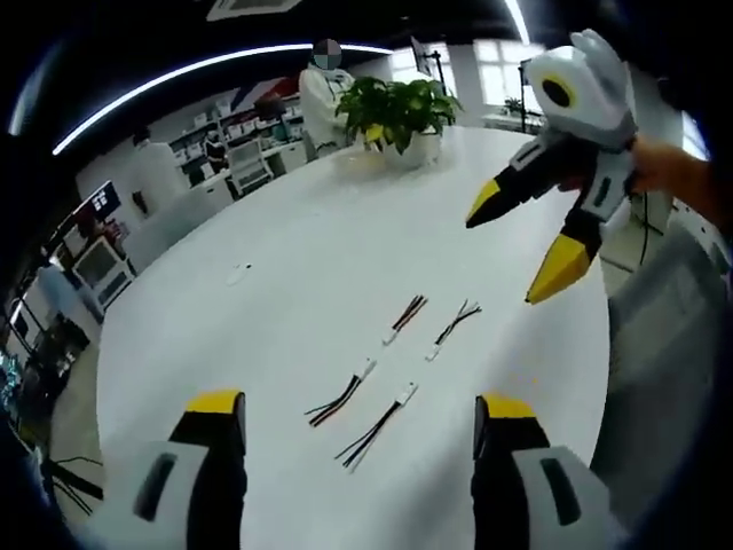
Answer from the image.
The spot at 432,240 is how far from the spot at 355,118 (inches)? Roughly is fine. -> 21 in
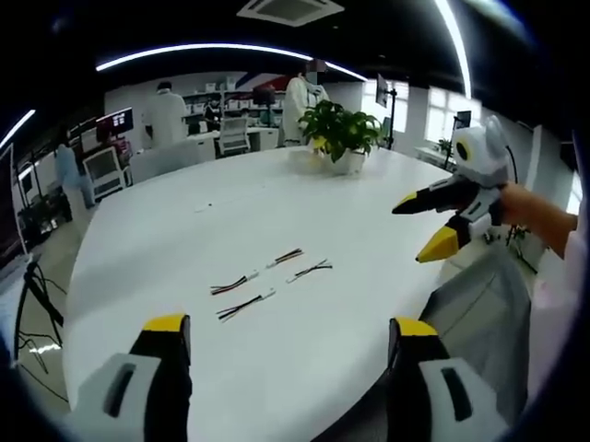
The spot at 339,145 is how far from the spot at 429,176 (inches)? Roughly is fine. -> 30 in
